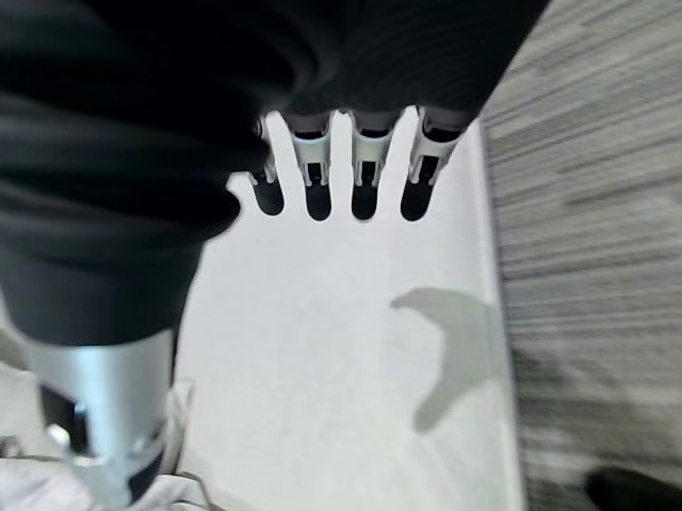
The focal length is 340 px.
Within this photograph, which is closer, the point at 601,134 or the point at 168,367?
the point at 168,367

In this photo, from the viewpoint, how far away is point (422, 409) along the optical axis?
248 mm

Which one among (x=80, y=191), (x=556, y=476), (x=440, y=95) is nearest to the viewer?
(x=80, y=191)

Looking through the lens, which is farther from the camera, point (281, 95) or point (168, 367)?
point (168, 367)

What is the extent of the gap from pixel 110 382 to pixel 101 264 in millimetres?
28

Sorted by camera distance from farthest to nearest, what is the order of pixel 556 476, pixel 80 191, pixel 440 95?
pixel 556 476, pixel 440 95, pixel 80 191

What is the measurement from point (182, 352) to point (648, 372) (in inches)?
18.14

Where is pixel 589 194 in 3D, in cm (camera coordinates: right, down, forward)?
(17.1, -5.0, 21.7)

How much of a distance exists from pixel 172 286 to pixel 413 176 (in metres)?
0.110

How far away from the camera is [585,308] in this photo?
0.676 ft

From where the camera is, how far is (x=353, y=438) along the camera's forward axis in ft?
0.900

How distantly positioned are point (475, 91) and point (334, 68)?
0.031 metres

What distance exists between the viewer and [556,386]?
0.206 meters

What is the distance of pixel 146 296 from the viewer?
62 mm

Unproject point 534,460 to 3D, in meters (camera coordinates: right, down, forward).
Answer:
(0.126, 0.114, 0.203)

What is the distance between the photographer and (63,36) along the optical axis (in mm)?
38

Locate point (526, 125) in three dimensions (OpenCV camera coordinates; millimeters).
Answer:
(149, -109, 250)

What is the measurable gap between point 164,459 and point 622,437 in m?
0.438

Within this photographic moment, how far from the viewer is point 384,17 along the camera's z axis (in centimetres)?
5.4

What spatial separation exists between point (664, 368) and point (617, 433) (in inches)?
1.69

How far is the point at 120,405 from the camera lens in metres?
0.072

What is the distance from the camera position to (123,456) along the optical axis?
0.083m

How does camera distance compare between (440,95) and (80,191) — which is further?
(440,95)
